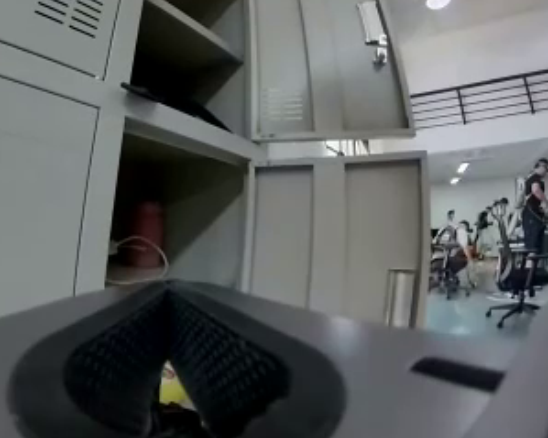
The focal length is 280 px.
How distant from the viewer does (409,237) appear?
0.392m

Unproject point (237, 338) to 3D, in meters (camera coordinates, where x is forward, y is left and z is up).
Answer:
(0.084, 0.009, -0.036)

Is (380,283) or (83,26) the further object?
(380,283)

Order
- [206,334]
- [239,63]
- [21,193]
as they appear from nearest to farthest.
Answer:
1. [206,334]
2. [21,193]
3. [239,63]

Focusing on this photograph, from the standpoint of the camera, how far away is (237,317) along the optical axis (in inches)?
3.59

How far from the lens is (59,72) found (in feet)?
0.547

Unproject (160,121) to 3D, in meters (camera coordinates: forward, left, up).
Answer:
(0.277, 0.123, 0.107)

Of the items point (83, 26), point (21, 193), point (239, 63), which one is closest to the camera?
point (21, 193)

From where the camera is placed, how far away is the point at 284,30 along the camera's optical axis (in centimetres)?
45.9

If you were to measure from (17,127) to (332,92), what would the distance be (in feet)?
1.460

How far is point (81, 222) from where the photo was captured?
208 millimetres

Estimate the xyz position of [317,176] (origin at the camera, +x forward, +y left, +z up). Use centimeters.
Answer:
(41.9, -6.5, 6.0)

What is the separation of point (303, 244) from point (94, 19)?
0.401m

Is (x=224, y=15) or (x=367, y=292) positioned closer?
(x=367, y=292)

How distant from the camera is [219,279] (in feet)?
1.767

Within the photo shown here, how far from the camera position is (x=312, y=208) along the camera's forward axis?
428mm

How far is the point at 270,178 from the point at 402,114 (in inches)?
9.22

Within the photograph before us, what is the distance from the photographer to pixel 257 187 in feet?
1.507

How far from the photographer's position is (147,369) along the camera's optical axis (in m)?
0.097

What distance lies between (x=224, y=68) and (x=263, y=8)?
15.0 centimetres

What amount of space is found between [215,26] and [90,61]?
458mm

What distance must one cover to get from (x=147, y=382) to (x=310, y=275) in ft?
1.117
